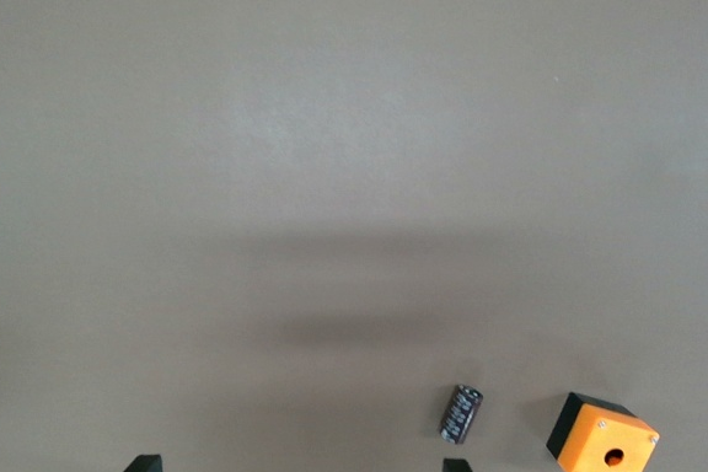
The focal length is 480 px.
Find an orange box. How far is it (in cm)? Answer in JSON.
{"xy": [606, 445], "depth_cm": 49.8}
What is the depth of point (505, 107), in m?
0.47
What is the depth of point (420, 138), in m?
0.48
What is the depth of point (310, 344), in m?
0.54
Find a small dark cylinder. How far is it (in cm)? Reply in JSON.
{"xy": [462, 412], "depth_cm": 53.0}
